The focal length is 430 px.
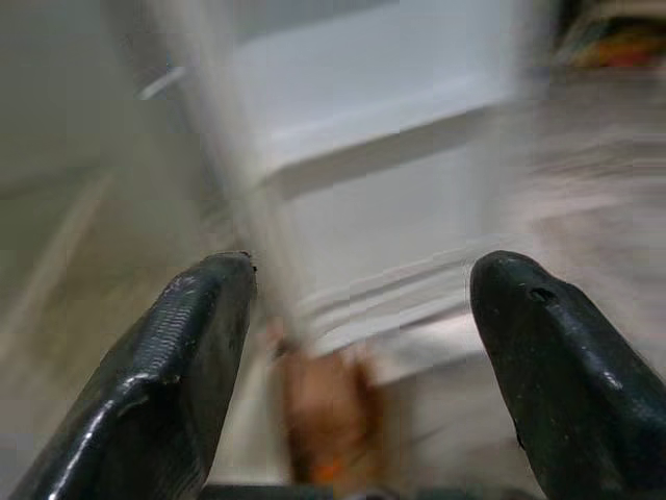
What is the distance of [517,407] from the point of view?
7.9 cm

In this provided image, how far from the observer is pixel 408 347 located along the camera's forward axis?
95.9 cm

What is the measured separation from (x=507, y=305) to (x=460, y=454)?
0.86 metres

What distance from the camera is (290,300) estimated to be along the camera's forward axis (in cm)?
62.0

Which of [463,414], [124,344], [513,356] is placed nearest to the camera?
[124,344]

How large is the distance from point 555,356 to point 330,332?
2.297 feet

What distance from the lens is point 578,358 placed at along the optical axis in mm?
62

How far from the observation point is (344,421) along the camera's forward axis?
0.76 meters

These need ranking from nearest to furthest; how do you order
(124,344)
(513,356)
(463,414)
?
(124,344), (513,356), (463,414)

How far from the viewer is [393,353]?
37.53 inches

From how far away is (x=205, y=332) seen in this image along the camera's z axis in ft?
0.23

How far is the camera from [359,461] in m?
0.84

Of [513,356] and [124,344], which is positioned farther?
[513,356]

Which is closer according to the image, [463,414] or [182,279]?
[182,279]

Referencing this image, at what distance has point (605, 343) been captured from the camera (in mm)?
63

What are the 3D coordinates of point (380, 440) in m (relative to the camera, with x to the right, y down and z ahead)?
(0.087, 0.383, 0.848)

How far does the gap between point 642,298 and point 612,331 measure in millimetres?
1101

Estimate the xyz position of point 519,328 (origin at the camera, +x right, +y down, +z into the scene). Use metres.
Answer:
(0.035, 0.015, 0.081)

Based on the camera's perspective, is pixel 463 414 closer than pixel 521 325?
No

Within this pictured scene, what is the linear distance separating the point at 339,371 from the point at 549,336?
72.9 centimetres

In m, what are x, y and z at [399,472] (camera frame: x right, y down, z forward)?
(0.122, 0.437, 0.828)

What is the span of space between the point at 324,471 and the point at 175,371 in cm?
85.7

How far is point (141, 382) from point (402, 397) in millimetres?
900
